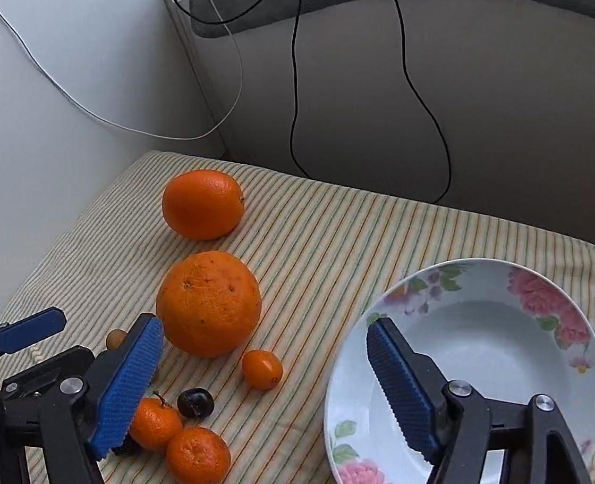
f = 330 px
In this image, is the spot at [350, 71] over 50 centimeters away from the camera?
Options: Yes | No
No
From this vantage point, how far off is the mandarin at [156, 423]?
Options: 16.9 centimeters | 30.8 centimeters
16.9 centimeters
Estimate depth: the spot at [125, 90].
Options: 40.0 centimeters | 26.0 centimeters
40.0 centimeters
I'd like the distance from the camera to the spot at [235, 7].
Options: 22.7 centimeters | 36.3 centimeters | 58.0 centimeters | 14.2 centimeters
36.3 centimeters
